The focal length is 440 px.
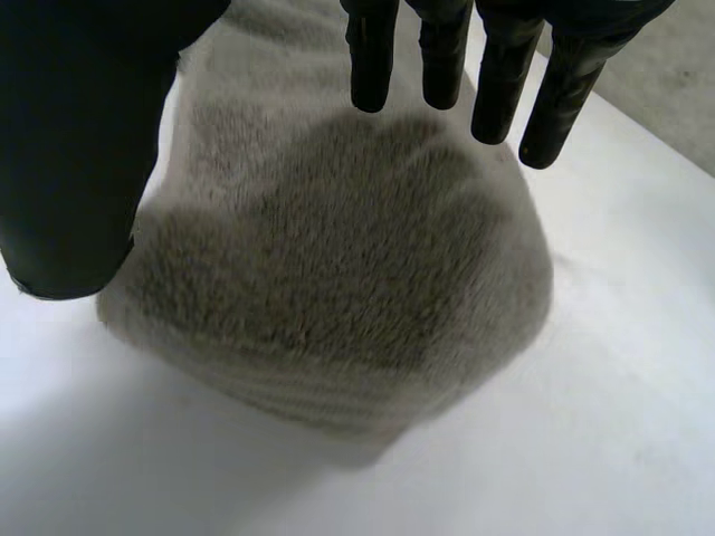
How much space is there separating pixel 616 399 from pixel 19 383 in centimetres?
24.5

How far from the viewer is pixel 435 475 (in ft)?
0.50

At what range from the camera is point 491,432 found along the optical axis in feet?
0.55

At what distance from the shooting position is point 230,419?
155 mm

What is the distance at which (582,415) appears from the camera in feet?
0.62

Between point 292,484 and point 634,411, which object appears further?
point 634,411

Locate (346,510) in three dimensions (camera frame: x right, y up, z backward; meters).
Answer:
(-0.002, -0.080, -0.143)

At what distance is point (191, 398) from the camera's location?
0.16 meters

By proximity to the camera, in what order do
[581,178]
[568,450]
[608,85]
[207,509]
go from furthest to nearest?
[608,85]
[581,178]
[568,450]
[207,509]

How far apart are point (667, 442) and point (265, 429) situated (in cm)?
18.3

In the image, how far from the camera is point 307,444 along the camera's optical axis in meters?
0.15

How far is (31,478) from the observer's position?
130 millimetres

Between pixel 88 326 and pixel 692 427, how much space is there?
0.28m

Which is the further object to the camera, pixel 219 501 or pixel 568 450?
pixel 568 450

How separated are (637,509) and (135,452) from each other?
187 millimetres

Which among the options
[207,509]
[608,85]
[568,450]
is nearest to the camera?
[207,509]

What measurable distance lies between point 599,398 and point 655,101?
0.59 meters

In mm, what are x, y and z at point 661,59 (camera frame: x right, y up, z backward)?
(418, 278, -591)

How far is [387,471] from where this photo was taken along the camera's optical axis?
152mm

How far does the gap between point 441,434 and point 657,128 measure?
66.3 centimetres

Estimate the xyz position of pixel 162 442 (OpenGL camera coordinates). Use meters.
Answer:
(-0.063, -0.059, -0.144)

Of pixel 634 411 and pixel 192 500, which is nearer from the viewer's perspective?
pixel 192 500

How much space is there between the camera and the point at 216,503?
0.14 metres
